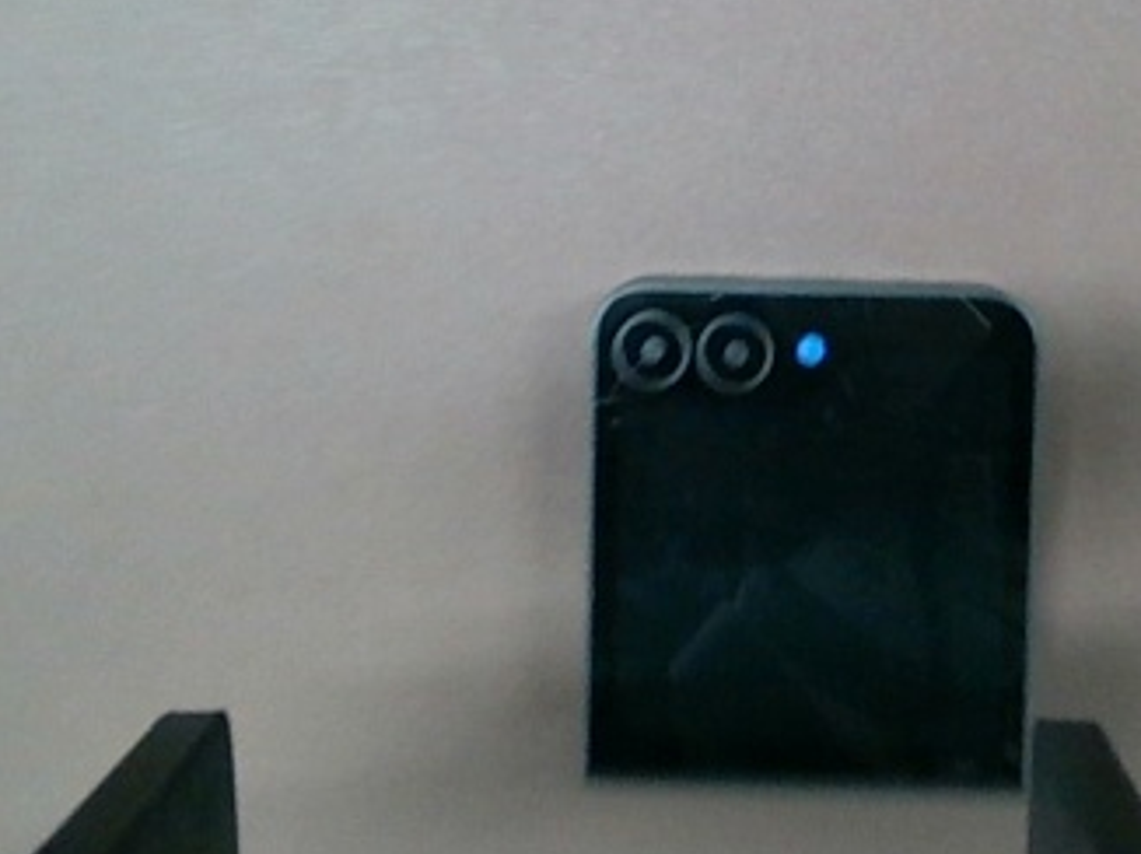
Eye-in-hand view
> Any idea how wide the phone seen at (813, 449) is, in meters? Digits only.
0.071
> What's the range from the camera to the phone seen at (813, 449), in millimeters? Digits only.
222
